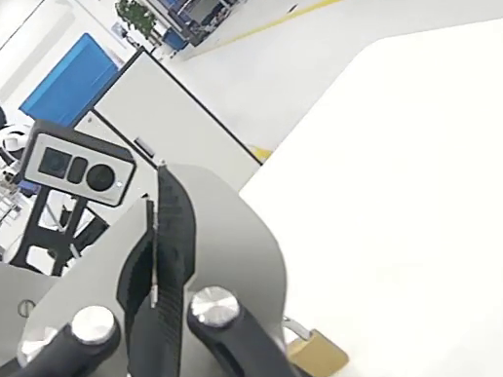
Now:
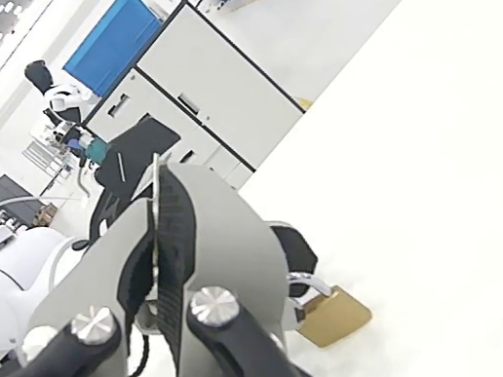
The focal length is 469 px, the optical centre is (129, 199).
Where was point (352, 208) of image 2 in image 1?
[326, 260]
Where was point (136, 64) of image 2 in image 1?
[94, 107]
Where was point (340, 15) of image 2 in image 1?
[285, 69]
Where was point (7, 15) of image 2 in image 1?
out of view
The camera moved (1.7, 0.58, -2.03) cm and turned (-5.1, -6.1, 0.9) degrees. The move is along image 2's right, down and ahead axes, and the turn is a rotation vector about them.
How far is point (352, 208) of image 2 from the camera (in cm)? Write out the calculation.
Match in image 1: (326, 260)
Lens distortion: small
Without the rotation = (326, 260) rotated by (5.1, 6.1, -0.9) degrees = (387, 216)
Shift in x = 387 − 352 = 35 px
Pixels from centre = 387 − 129 = 258 px
Depth = (focal length × move right − pixels from centre × move ahead) / shift = (469 × 1.7 − 258 × (-2.03)) / 35 = (797.3 − (-523.74)) / 35 = 1321.04 / 35 = 37.7 cm
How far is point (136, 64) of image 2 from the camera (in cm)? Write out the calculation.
Match in image 1: (94, 107)
Lens distortion: small
Without the rotation = (94, 107) rotated by (5.1, 6.1, -0.9) degrees = (142, 63)
Shift in x = 142 − 136 = 6 px, too small to triangulate
Depth by eye ≈ 204.5 cm
